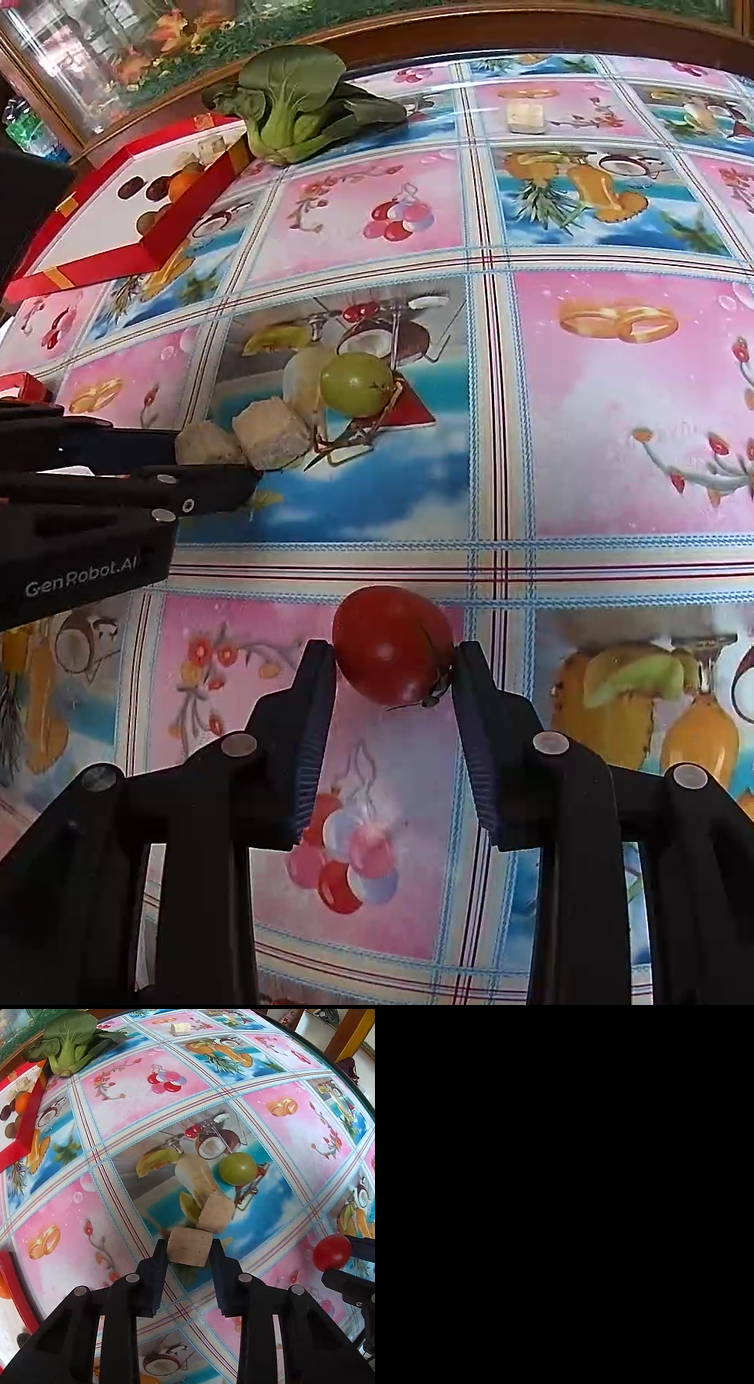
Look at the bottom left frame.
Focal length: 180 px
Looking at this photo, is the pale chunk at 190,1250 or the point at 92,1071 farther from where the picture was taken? The point at 92,1071.
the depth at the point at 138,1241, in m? 0.127 meters.
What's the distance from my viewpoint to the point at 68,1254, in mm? 121 millimeters.
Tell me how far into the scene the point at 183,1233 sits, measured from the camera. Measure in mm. 108 millimeters.
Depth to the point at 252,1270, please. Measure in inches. 4.8 inches.
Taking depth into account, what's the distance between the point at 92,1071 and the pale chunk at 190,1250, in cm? 25.7 centimeters.
